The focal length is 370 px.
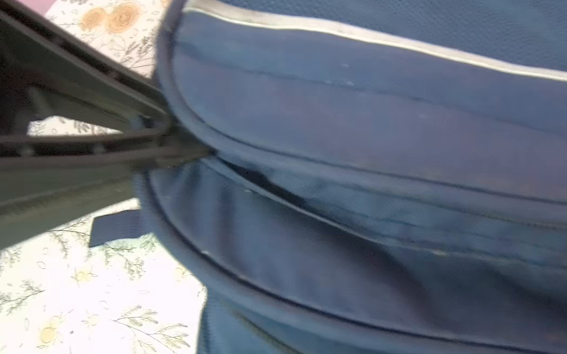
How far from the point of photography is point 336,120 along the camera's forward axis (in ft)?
0.344

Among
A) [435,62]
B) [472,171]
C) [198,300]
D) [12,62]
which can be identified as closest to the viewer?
[472,171]

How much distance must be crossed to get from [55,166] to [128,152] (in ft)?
0.054

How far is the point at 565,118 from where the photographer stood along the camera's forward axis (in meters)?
0.093

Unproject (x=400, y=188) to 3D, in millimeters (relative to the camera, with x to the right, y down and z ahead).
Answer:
(31, 3, 92)

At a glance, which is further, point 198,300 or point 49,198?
point 198,300

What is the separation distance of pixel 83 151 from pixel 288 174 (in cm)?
5.6

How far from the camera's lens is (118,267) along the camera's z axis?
12.76 inches

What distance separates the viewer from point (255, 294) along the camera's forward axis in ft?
0.309

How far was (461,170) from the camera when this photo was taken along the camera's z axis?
3.55 inches

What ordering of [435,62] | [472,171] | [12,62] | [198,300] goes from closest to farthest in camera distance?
[472,171], [435,62], [12,62], [198,300]

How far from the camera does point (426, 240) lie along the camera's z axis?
0.316 feet

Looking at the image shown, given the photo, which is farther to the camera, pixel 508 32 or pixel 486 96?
pixel 508 32

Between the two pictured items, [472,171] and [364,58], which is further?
[364,58]

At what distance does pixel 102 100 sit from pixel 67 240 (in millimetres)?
268

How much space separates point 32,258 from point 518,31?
0.398m

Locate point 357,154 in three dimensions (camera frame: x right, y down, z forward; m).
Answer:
(0.020, -0.005, 0.097)

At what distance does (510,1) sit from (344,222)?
10.5cm

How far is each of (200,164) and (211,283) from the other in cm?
3.6

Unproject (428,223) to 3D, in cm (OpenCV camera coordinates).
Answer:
(4.0, 1.2, 9.5)

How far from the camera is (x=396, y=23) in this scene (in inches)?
5.15

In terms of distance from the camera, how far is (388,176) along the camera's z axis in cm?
9.3

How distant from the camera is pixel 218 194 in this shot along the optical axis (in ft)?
0.371
